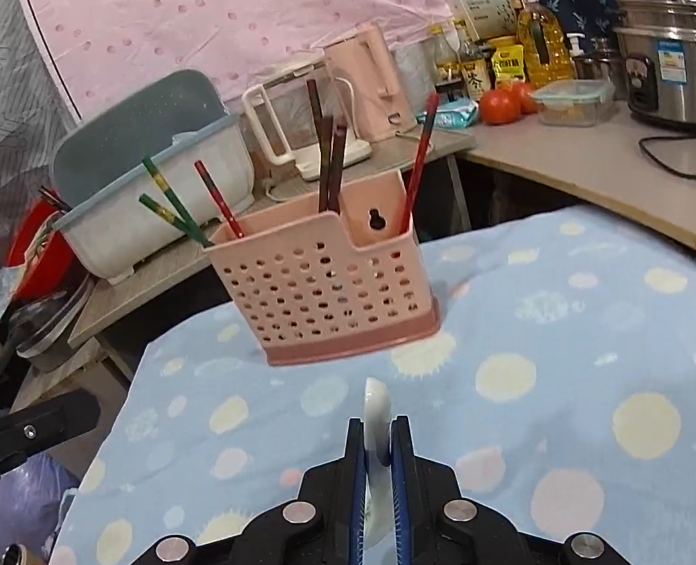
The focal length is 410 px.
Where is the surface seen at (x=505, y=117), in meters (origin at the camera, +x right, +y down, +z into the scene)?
(0.319, -0.355, 0.771)

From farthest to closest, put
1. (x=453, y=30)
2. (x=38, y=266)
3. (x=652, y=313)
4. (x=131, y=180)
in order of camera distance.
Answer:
(x=453, y=30) > (x=38, y=266) > (x=131, y=180) > (x=652, y=313)

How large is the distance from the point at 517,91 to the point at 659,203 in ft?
1.72

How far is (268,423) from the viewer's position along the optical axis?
35.1cm

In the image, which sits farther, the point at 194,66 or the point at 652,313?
the point at 194,66

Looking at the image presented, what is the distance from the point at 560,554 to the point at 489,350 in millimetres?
289

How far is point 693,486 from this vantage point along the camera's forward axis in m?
0.16

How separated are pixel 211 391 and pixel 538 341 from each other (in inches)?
13.23

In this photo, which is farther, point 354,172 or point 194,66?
point 194,66

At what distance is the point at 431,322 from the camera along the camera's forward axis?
0.38 metres

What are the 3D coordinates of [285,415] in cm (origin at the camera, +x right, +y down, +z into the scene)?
(-5.7, 11.9, 35.3)

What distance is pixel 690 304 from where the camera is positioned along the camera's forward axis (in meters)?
0.28

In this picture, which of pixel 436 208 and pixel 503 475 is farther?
pixel 436 208

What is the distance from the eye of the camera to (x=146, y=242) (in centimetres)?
70.4

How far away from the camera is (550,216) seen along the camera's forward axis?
0.49 metres

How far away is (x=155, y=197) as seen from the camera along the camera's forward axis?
0.67 meters

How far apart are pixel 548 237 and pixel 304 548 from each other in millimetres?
471

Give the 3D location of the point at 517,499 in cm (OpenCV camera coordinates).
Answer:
(10.4, 13.3, 21.2)

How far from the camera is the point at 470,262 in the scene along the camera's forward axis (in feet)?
1.52

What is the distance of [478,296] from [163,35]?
35.12 inches

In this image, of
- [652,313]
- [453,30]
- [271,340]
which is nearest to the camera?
[652,313]

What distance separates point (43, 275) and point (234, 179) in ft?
1.57

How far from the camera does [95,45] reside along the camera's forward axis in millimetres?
704
